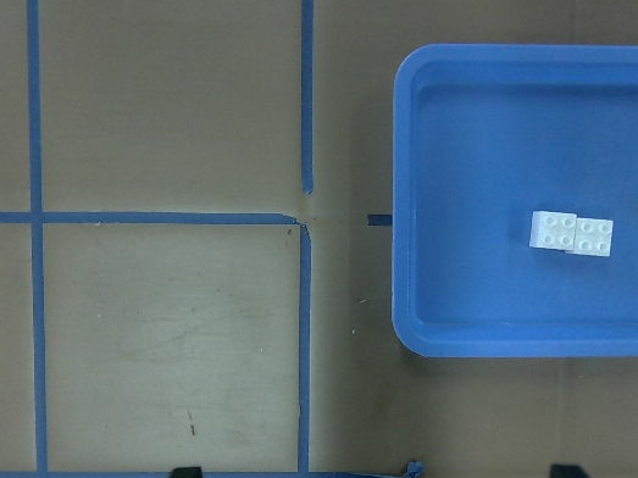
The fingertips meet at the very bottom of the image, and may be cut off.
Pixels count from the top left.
- jaws-to-block at x=553, y=231 translation: right: 179 mm, up: 55 mm and forward: 341 mm
